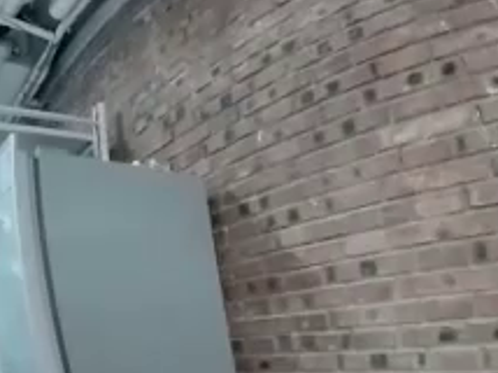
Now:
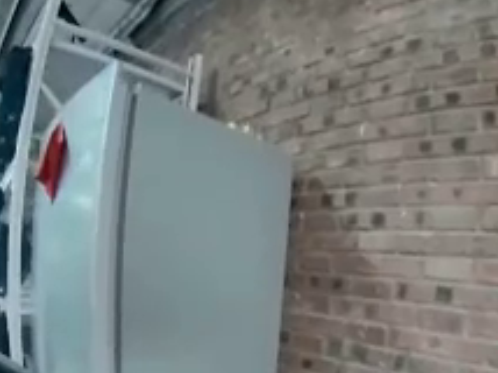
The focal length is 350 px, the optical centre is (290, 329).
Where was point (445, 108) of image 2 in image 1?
[329, 97]
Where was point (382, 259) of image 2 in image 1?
[305, 251]
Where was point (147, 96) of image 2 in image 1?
[49, 156]
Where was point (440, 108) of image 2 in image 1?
[324, 98]
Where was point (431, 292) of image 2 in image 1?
[356, 269]
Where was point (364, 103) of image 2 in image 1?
[256, 112]
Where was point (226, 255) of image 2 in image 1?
[159, 283]
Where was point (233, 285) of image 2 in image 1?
[173, 310]
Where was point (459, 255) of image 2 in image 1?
[373, 228]
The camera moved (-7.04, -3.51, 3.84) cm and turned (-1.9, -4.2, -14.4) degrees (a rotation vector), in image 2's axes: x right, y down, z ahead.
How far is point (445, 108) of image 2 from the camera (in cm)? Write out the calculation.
In image 1: (329, 97)
Lens distortion: too large to triangulate
Estimated depth ≈ 71.6 cm
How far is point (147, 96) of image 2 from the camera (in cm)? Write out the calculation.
In image 1: (49, 156)
Lens distortion: too large to triangulate
Estimated depth ≈ 55.8 cm
